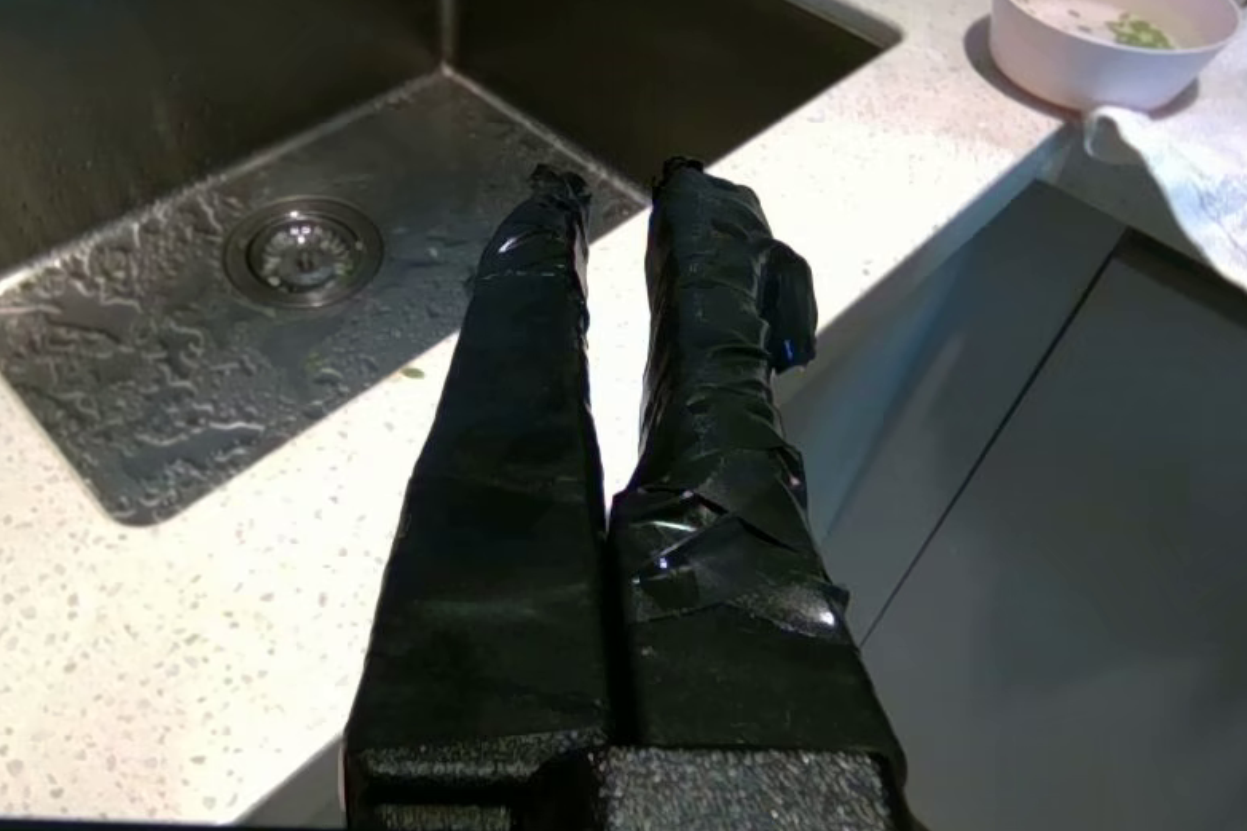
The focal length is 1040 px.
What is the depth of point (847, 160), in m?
0.505
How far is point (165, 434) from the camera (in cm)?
63.6
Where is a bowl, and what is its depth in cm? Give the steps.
Pixel: (1131, 51)
Edge pixels: (992, 16), (1230, 40)
Apparent span = sqrt((1230 - 992)^2 + (40 - 16)^2) = 239 px
Real span: about 11.7 cm
Distance from the camera = focal length * real span / apparent span = 1040 * 11.7 / 239 = 50.9 cm
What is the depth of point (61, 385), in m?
0.670
